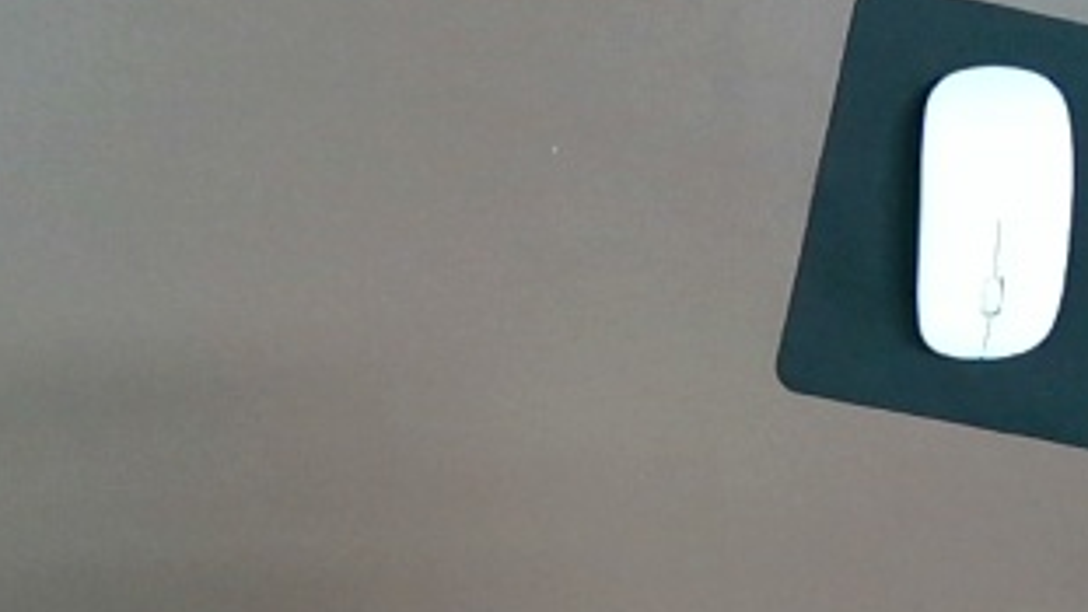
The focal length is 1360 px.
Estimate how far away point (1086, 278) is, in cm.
54.5
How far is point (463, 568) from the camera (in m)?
0.560
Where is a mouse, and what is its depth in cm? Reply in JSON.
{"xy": [995, 124], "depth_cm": 51.4}
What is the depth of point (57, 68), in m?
0.512
